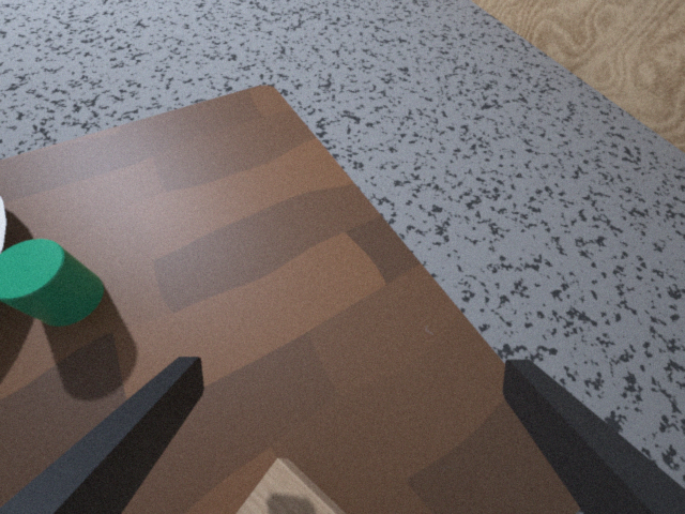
From the fingertips, the distance to the cylinder at 48,283 comes to 165 mm.
To line the gripper up with the surface at 15,276 in its own frame, it must move 17 mm up.
The side offset from the fingertips to the surface at 282,335 works out to 41 mm to the left.
